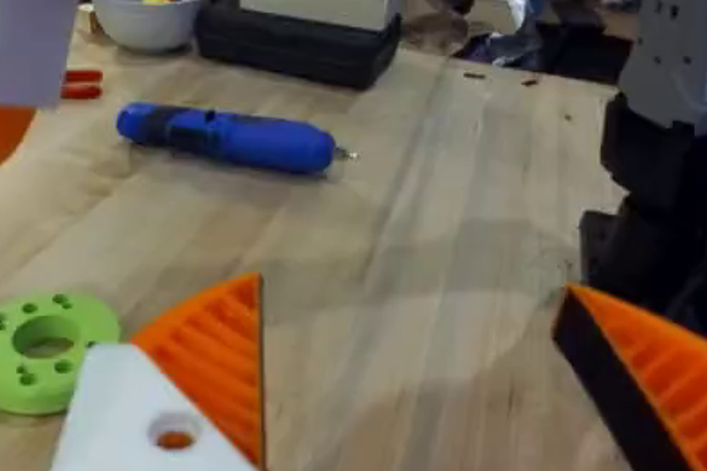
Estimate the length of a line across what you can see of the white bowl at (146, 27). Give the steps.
Real size ≈ 12.8 cm
Edge pixels: (99, 22), (201, 6)
Apparent size = √((201 − 99)² + (22 − 6)²) = 103 px
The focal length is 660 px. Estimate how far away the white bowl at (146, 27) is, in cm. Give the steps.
Distance = focal length × real size / apparent size = 660 × 12.8 / 103 = 82.0 cm
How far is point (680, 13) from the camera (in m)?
0.36
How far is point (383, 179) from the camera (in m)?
0.61
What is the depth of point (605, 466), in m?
0.36
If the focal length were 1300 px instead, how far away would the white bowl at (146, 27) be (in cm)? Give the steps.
Distance = focal length × real size / apparent size = 1300 × 12.8 / 103 = 161.6 cm
